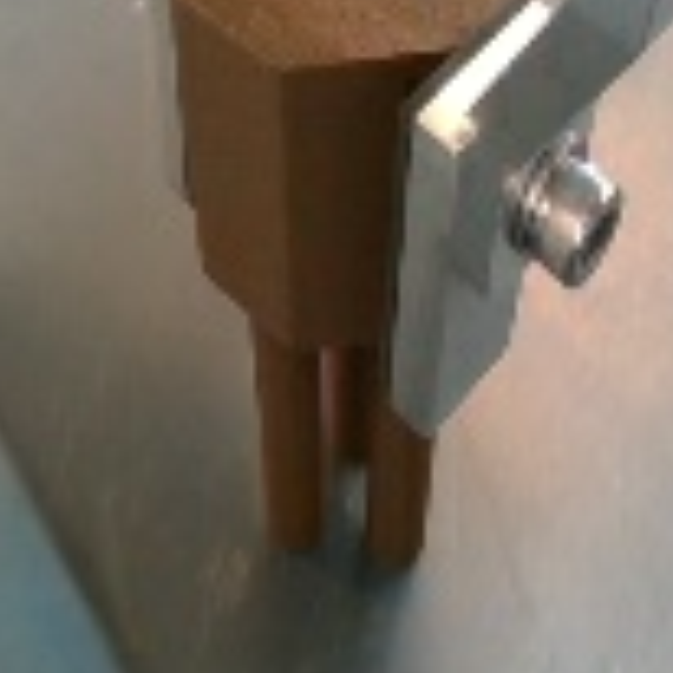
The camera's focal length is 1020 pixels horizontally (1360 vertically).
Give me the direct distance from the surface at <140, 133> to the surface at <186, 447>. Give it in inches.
about 2.8 in

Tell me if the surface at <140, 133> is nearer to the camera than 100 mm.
no

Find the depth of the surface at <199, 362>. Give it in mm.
about 225 mm

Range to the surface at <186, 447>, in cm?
about 21.5 cm

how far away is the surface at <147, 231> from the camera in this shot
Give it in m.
about 0.243 m

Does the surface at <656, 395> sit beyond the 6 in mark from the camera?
yes

